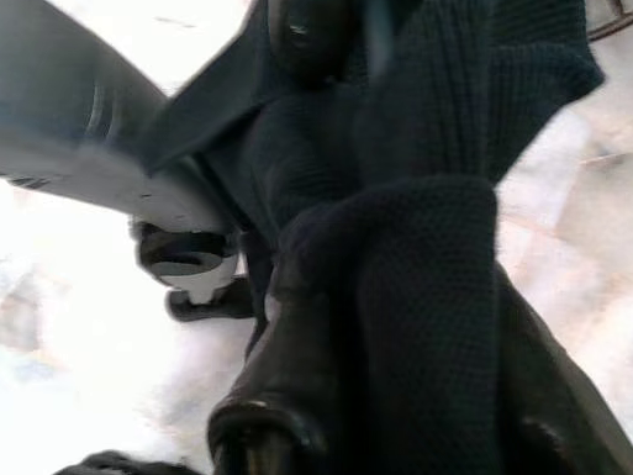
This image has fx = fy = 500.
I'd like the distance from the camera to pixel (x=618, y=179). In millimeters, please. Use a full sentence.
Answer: Seen from the camera, pixel (x=618, y=179) lies at a depth of 902 mm.
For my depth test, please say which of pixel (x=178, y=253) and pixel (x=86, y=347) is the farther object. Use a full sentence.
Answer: Ranking pixel (x=178, y=253) and pixel (x=86, y=347) by depth, the farther comes out as pixel (x=86, y=347).
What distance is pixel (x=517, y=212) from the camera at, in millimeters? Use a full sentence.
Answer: The distance from the camera to pixel (x=517, y=212) is 874 mm.
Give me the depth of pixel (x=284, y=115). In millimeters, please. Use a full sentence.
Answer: The distance between the lens and pixel (x=284, y=115) is 114 mm.
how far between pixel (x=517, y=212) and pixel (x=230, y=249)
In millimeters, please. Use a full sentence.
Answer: The actual distance between pixel (x=517, y=212) and pixel (x=230, y=249) is close to 599 mm.
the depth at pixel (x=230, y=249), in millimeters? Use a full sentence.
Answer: From the lens, pixel (x=230, y=249) is about 474 mm away.
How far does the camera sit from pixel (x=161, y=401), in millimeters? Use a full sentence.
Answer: The distance between the camera and pixel (x=161, y=401) comes out to 735 mm.
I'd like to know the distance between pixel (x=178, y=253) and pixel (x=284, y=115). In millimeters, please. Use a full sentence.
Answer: Measured in 3D, the distance from pixel (x=178, y=253) to pixel (x=284, y=115) is 346 mm.
